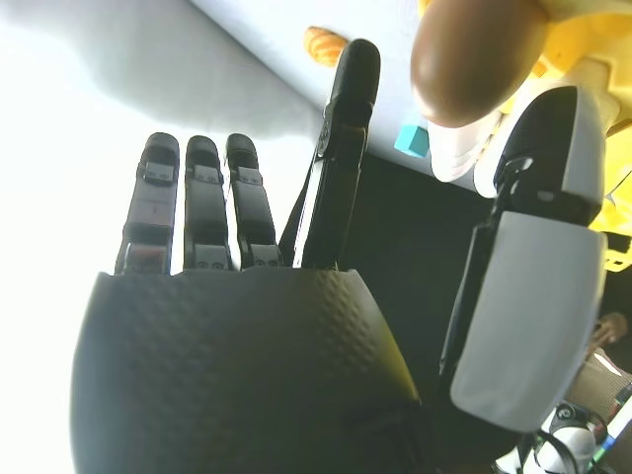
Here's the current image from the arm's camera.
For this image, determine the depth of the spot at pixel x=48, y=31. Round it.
Maybe 9 in.
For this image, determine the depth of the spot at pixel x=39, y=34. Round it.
Maybe 9 in.
